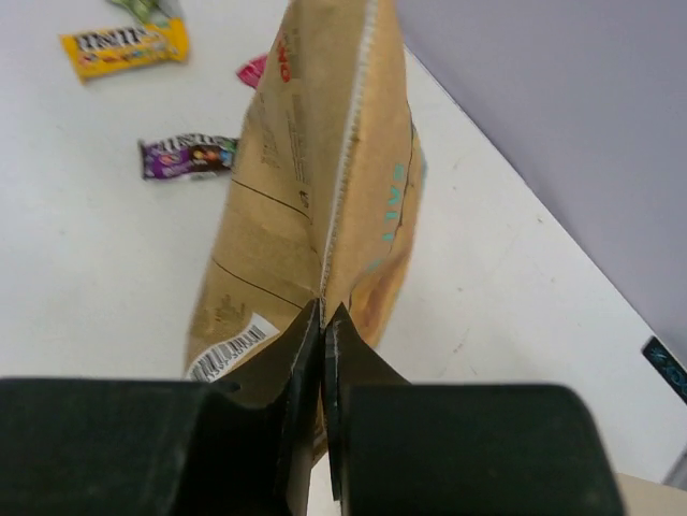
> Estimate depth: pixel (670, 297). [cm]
Roughly 50.3 centimetres from the viewpoint.
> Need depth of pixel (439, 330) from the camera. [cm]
48.9 centimetres.
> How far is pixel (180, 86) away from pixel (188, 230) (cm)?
18.8 centimetres
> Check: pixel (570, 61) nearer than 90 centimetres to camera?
yes
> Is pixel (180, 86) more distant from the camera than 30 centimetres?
yes
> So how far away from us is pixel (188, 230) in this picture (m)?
0.465 metres or so.
